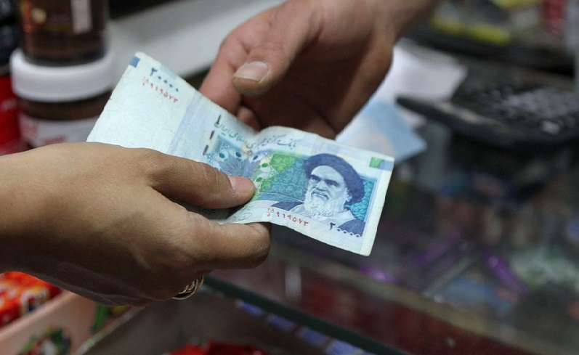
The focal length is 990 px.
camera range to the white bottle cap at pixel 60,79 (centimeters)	59.7
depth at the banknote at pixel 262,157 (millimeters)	531
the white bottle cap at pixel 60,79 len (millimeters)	62
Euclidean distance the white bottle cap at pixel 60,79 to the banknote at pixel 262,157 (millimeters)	148
